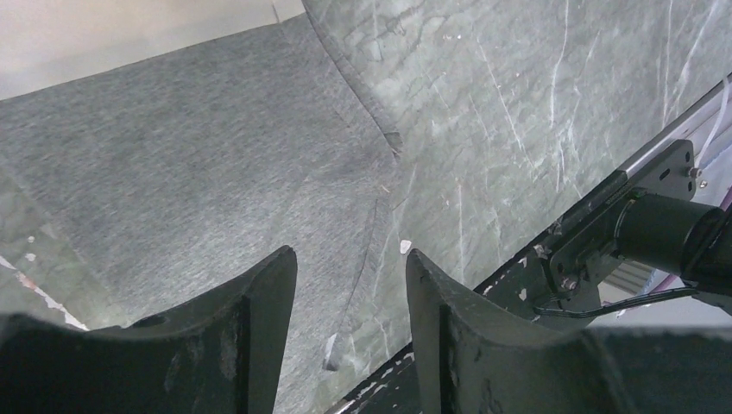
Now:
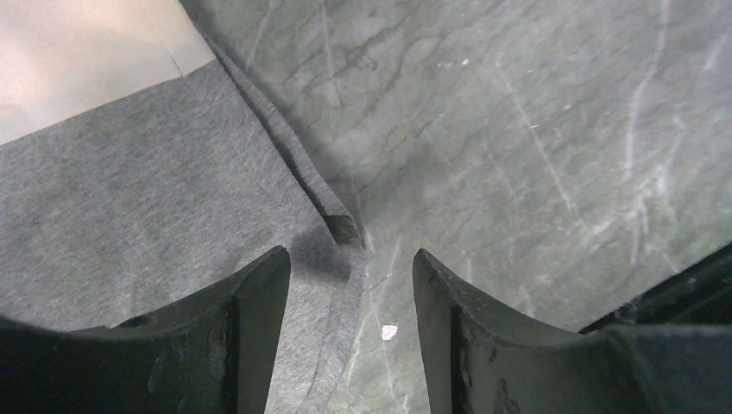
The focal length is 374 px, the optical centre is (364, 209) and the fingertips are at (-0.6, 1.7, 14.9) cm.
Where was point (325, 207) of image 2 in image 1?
[382, 127]
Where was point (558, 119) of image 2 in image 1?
[512, 82]
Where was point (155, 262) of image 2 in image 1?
[237, 179]
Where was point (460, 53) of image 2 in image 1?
[456, 30]
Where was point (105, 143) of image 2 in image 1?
[211, 71]
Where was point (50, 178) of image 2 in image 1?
[162, 97]
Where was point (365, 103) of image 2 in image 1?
[397, 59]
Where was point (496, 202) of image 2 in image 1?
[477, 140]
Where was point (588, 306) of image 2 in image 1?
[532, 224]
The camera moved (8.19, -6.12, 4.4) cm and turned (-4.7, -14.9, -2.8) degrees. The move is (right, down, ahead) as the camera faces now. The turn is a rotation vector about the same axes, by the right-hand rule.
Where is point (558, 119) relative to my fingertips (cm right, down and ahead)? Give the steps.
Match in image 1: (512, 82)
Lens distortion: small
Without the rotation = (512, 82) rotated by (4.7, 14.9, 2.8) degrees = (658, 34)
Parallax in x = 658 - 558 = 100 px
Pixels from centre = 658 - 364 = 294 px
Depth = (focal length * move right - pixels from centre * move ahead) / parallax = (374 * 8.19 - 294 * 4.4) / 100 = (3063.06 - 1293.6) / 100 = 1769.46 / 100 = 17.7 cm
Right of the camera = (x - centre x) * depth / focal length = (558 - 364) * 17.7 / 374 = 9.2 cm
Down from the camera = (y - centre y) * depth / focal length = (119 - 209) * 17.7 / 374 = -4.3 cm
Offset = (right, down, depth) - fingertips = (9.2, -4.3, 17.7) - (-0.6, 1.7, 14.9) = (9.8, -6.0, 2.8) cm
Is that point where the fingertips would close? no
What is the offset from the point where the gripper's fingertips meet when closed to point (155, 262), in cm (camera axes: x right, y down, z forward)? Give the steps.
Match in image 1: (237, 179)
Lens distortion: small
Without the rotation = (237, 179) rotated by (4.7, 14.9, 2.8) degrees = (340, 146)
Parallax in x = 340 - 155 = 185 px
Pixels from centre = 340 - 364 = -24 px
Depth = (focal length * move right - pixels from centre * move ahead) / parallax = (374 * 8.19 - (-24) * 4.4) / 185 = (3063.06 - (-105.6)) / 185 = 3168.66 / 185 = 17.1 cm
Right of the camera ≈ -9.7 cm
Down from the camera ≈ 2.5 cm
Offset = (right, down, depth) - fingertips = (-9.7, 2.5, 17.1) - (-0.6, 1.7, 14.9) = (-9.1, 0.8, 2.2) cm
Is that point where the fingertips would close? no
